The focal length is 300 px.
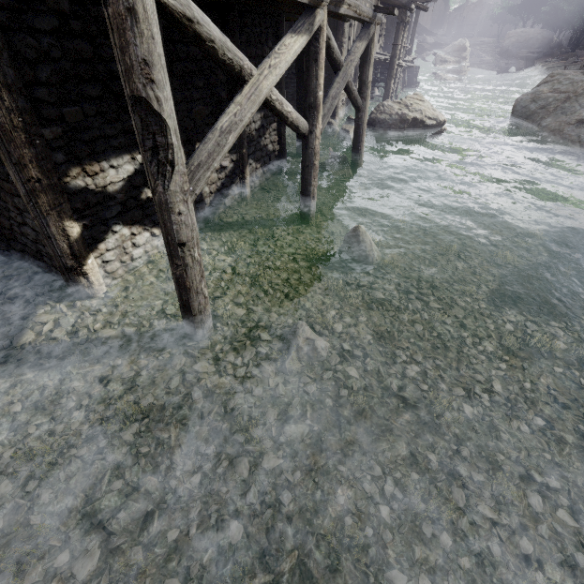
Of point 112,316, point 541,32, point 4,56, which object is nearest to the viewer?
point 4,56

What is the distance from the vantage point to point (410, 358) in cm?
505

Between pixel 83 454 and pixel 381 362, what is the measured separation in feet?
13.9

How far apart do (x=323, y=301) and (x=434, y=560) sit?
395cm

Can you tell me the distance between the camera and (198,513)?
10.7 ft

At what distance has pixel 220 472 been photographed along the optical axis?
140 inches

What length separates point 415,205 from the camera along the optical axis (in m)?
9.48

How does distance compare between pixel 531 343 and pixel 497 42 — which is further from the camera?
pixel 497 42

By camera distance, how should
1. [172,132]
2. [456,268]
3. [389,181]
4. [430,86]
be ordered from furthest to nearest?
[430,86], [389,181], [456,268], [172,132]

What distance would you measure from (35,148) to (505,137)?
21.2 m

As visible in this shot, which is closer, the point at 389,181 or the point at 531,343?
the point at 531,343

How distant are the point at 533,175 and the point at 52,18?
15.6 meters

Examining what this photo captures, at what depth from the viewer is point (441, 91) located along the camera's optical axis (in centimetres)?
2808

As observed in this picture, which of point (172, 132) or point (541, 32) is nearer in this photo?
point (172, 132)

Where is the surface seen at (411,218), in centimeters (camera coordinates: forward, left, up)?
(891, -359, 219)

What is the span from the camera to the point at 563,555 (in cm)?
319

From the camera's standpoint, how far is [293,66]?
14.3 meters

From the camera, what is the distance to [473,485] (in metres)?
3.65

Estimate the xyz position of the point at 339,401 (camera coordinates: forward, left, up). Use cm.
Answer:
(437, -70, -159)

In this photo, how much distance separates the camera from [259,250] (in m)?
7.08

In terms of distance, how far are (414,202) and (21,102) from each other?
958 centimetres

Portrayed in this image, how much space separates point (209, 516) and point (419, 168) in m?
12.9

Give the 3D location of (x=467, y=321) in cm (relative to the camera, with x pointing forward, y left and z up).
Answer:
(579, -340, -58)
